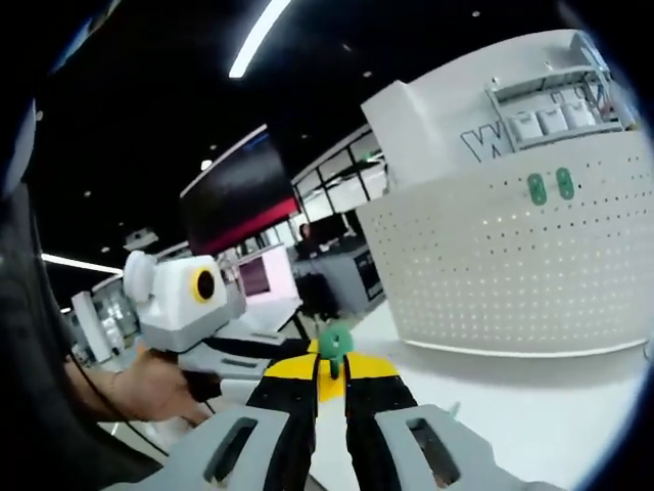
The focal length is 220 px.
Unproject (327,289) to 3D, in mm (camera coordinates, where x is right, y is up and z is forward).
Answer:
(-42, -485, 2841)

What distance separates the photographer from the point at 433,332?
0.43m

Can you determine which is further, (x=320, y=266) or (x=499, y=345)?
(x=320, y=266)

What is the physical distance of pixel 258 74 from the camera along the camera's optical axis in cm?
153.3

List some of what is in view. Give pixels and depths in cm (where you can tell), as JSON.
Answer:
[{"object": "hook", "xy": [333, 343], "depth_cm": 13.5}, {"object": "counter", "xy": [531, 409]}, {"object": "mounting plate", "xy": [511, 276], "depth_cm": 26.1}]

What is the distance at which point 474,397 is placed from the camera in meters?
0.25

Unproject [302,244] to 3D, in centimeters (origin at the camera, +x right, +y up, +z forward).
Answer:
(-39.8, 11.9, 310.3)

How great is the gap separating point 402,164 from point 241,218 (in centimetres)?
240.8

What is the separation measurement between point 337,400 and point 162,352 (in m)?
0.41

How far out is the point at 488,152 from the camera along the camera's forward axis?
183.0 centimetres

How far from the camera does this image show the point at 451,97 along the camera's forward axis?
72.14 inches

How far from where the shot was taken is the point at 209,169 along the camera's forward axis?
718 millimetres

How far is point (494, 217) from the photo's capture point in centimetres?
25.9

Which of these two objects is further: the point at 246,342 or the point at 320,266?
the point at 320,266

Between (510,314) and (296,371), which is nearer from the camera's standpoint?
(296,371)

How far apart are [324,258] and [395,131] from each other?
1.89 m

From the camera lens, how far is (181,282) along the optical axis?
0.391ft

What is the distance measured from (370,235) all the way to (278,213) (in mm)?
343
